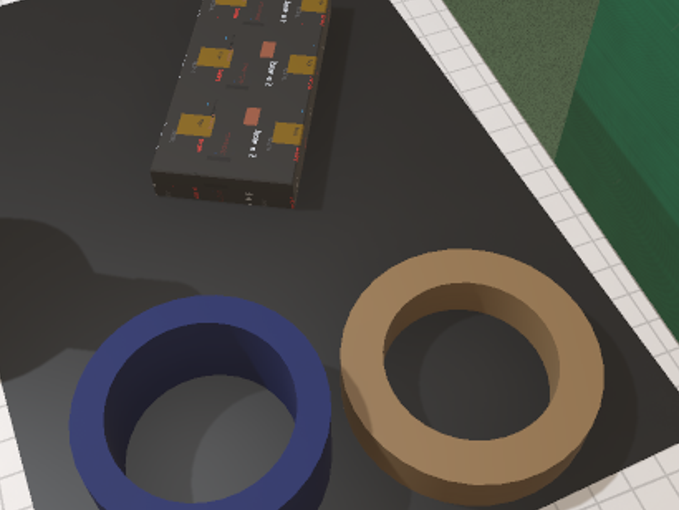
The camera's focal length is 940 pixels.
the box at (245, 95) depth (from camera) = 19.7 inches
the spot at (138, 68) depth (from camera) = 21.4 inches
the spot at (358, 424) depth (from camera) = 15.9 inches
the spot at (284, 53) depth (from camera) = 20.4 inches
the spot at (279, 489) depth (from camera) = 14.0 inches
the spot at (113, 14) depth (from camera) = 22.4 inches
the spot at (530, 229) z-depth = 18.9 inches
